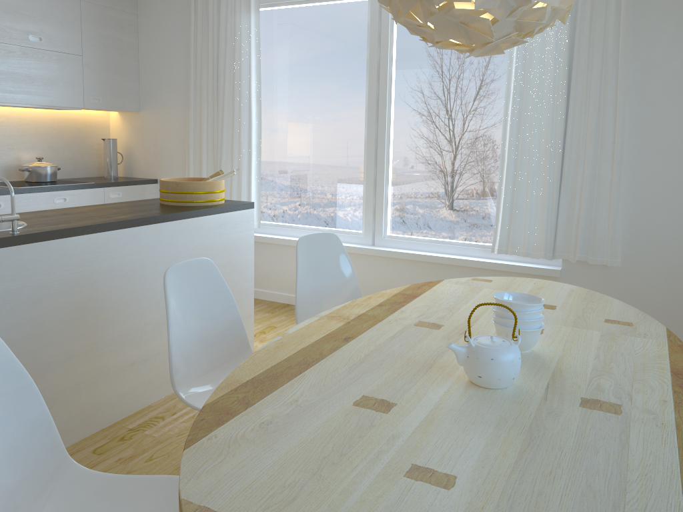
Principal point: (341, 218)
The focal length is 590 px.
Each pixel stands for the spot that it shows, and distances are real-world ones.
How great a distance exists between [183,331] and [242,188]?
2825mm

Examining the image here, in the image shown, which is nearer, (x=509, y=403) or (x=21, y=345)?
(x=509, y=403)

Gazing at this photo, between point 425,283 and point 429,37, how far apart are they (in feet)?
3.96

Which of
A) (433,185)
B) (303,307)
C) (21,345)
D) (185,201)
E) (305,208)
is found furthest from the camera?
(305,208)

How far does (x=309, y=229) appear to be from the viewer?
4754 mm

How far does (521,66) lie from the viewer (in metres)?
3.76

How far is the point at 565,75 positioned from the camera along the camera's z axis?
3595 mm

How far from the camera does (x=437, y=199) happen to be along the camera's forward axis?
13.9ft

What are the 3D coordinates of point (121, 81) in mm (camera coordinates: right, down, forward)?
(-1919, -1194, 5138)

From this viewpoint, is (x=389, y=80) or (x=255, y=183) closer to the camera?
(x=389, y=80)

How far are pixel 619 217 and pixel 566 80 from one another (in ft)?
2.92

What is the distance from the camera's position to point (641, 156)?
354 cm

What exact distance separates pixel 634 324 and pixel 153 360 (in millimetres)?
2192

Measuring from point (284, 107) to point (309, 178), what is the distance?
0.61m

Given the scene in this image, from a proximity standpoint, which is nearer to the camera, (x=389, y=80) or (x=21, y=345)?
(x=21, y=345)

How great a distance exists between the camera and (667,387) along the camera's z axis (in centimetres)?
152

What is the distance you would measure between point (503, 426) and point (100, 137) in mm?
5054

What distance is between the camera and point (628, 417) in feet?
4.43

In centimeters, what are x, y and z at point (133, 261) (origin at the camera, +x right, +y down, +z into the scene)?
(-98, 20, 280)

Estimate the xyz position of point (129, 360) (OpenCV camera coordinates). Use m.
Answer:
(-1.01, 0.68, 2.82)

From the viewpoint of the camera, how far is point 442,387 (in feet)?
4.90

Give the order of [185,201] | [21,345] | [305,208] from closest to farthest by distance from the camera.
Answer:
[21,345], [185,201], [305,208]

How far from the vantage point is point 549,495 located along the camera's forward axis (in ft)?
3.42
